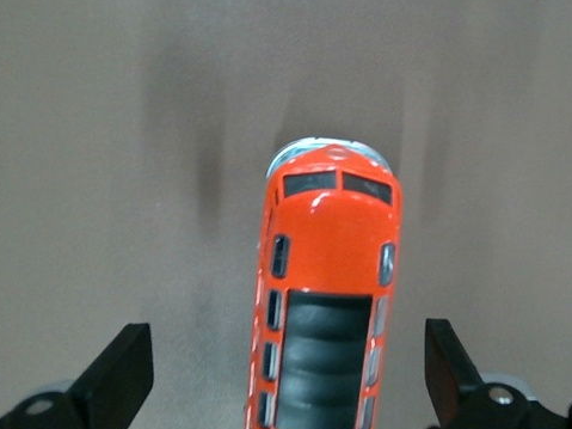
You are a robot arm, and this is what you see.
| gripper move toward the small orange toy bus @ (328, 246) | right by 1.3 centimetres, up by 3.7 centimetres, back by 2.2 centimetres |
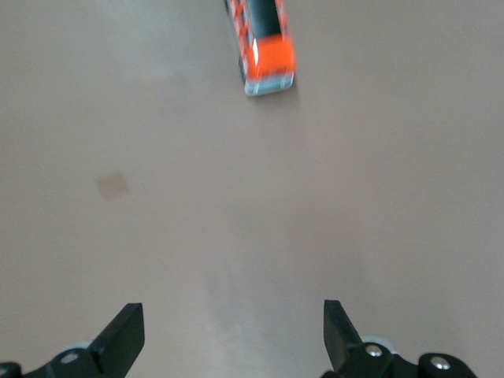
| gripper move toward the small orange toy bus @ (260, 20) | right by 1.5 centimetres, up by 21.0 centimetres, forward by 13.3 centimetres |
